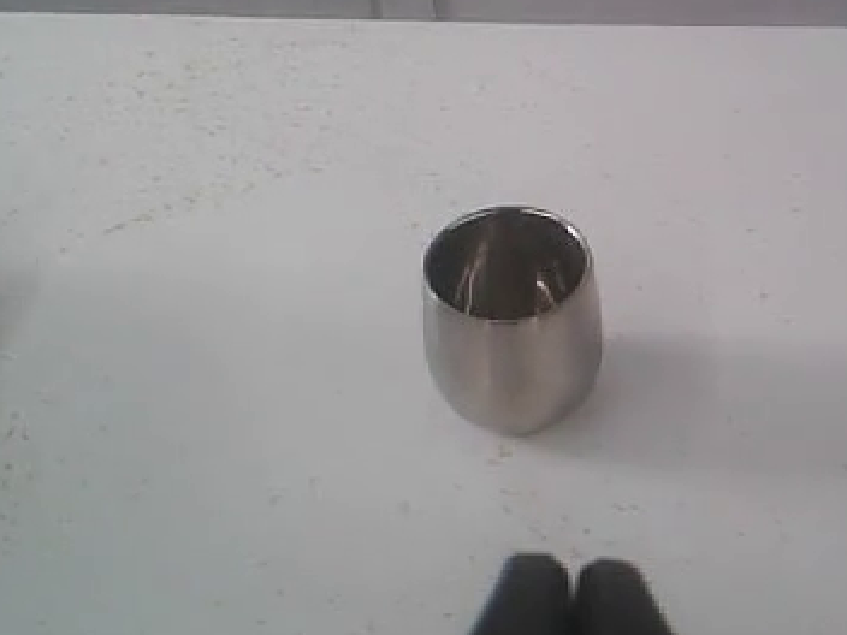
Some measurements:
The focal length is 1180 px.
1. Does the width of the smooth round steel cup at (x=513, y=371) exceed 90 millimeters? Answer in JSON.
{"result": false}
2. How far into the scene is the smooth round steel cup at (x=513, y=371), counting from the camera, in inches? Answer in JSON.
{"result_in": 18.2}
